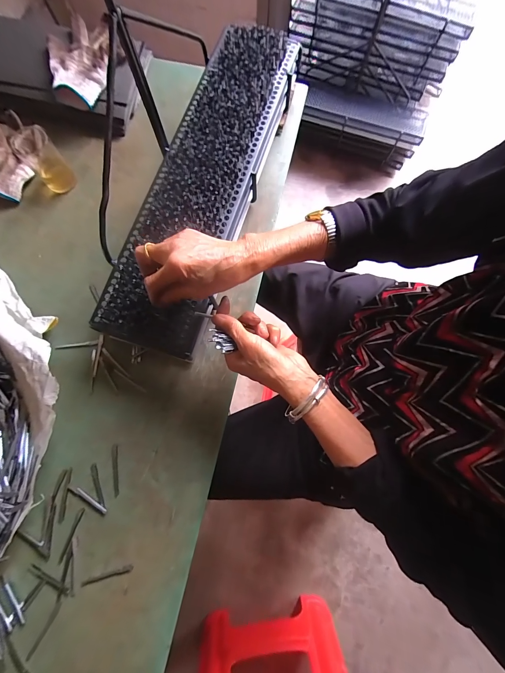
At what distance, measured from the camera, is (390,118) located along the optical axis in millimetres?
1144

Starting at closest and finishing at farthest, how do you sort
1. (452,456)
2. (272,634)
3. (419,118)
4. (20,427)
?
(452,456)
(20,427)
(272,634)
(419,118)

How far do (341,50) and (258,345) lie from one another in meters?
1.400

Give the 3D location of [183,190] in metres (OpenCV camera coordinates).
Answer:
(-0.103, -0.218, 0.411)

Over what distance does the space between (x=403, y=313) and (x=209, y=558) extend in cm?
90.9

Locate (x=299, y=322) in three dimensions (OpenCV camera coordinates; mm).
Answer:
(94, -29, 550)

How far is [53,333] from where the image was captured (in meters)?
0.439

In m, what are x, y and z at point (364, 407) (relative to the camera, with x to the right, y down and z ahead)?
(0.145, 0.092, 0.355)

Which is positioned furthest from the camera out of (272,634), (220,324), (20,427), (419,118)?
(419,118)

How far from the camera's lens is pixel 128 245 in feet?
1.326

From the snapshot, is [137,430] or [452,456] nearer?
[452,456]

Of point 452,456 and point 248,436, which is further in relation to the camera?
point 248,436

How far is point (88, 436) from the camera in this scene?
40.9 centimetres

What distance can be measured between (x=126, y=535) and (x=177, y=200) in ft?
1.588

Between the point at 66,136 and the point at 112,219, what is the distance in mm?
249

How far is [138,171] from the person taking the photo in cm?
52.2

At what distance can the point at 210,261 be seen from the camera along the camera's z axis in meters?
0.299

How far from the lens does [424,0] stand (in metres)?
0.901

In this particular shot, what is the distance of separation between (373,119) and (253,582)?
5.609 feet

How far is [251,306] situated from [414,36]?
4.193 feet

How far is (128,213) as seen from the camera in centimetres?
49.7

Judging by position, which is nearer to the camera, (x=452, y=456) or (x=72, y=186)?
(x=452, y=456)

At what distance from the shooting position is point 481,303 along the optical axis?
8.61 inches
